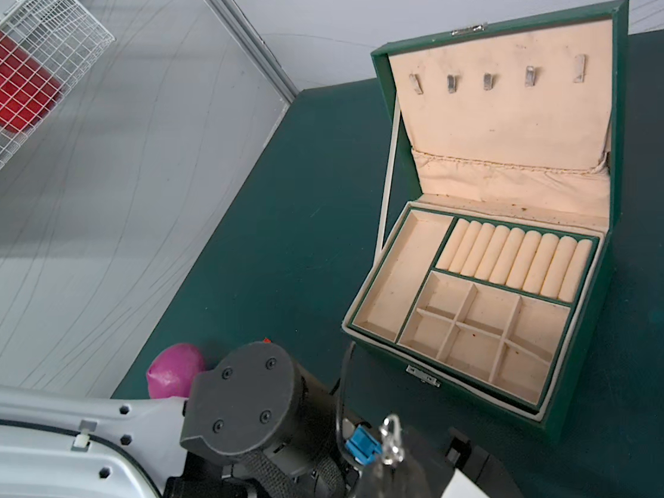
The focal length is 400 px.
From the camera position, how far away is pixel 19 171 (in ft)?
2.175

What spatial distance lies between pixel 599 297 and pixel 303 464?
0.295 metres

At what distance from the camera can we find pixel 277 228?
0.718m

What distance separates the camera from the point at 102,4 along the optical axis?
709 mm

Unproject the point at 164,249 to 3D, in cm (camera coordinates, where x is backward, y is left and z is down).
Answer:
(-81.6, 31.6, 0.1)

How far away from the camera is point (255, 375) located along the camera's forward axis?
0.791 feet

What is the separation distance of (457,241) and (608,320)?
0.161 meters

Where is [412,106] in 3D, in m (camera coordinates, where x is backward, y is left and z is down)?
(-0.424, -0.088, -0.141)

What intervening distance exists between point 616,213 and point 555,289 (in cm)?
9.1

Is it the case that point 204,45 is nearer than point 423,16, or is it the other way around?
point 423,16

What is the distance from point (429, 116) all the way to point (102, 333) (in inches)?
26.60

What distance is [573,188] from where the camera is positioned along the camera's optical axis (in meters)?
0.359

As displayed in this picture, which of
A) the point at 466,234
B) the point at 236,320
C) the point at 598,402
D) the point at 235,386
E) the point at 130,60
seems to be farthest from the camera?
the point at 130,60

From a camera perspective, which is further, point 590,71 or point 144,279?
point 144,279

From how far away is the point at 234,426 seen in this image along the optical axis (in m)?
0.229

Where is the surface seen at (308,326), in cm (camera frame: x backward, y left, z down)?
(-55.3, 2.8, 9.9)

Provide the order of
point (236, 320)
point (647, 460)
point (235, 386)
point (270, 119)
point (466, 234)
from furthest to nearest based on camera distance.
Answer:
point (270, 119) → point (236, 320) → point (466, 234) → point (647, 460) → point (235, 386)

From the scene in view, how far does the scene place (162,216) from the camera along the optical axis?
80.7cm

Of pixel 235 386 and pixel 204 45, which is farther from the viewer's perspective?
pixel 204 45

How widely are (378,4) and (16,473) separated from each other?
0.709m

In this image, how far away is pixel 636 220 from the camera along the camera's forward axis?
0.386 meters

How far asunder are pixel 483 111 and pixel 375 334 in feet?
0.770

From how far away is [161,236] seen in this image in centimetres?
81.2
